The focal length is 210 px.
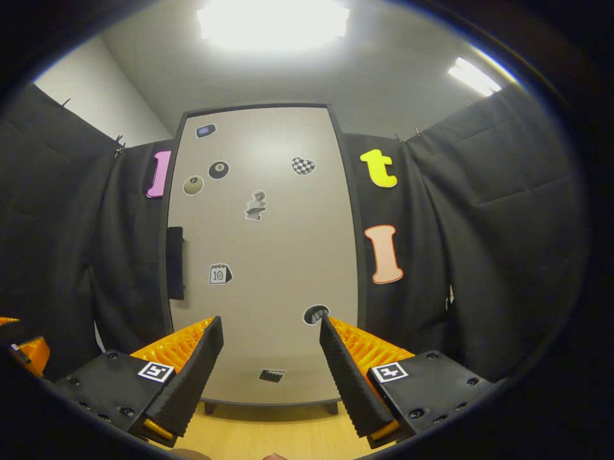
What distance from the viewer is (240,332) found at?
296 mm

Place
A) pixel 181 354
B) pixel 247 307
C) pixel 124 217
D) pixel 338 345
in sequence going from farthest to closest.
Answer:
pixel 124 217
pixel 247 307
pixel 338 345
pixel 181 354

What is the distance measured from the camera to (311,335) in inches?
12.53

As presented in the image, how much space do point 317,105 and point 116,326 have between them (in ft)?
4.512

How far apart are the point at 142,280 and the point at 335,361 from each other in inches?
40.25

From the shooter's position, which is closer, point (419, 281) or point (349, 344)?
point (349, 344)

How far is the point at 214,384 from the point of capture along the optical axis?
0.879ft

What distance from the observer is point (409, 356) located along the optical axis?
0.080 metres

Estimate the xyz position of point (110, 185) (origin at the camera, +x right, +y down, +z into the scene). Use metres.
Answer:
(-1.006, -0.284, 0.670)

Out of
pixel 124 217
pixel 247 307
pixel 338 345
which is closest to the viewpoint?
pixel 338 345

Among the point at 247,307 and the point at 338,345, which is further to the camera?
the point at 247,307

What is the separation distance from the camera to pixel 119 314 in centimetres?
62.3

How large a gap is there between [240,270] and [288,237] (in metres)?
0.102

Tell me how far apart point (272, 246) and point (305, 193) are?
12.4 centimetres

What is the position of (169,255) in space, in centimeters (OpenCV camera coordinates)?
(-23.1, 4.9, 28.6)

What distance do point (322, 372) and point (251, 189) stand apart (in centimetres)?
41.9

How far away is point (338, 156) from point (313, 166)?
0.064 meters

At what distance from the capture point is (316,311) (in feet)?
1.078

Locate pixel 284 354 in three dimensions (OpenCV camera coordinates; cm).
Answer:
(-3.0, 25.4, 30.3)

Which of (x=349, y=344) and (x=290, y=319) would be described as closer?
(x=349, y=344)

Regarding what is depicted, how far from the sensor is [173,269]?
283mm

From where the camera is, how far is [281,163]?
1.204 feet

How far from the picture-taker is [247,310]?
30.7cm
